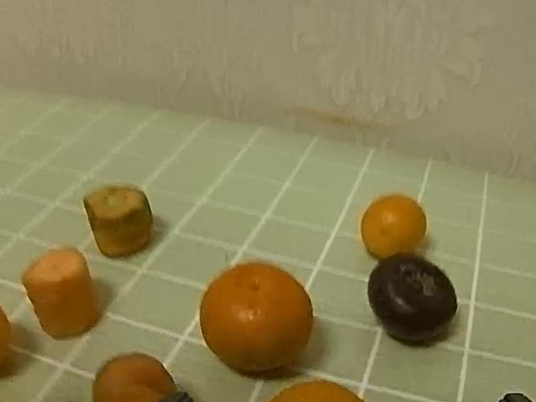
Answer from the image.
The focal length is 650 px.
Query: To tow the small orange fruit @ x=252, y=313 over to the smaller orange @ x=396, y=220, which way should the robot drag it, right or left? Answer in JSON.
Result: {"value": "right"}
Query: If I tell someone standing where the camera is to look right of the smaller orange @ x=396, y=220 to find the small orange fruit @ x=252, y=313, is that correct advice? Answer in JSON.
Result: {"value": "no"}
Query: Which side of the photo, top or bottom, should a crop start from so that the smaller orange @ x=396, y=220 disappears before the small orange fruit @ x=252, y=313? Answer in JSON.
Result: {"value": "top"}
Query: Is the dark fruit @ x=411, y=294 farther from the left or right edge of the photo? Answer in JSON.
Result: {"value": "left"}
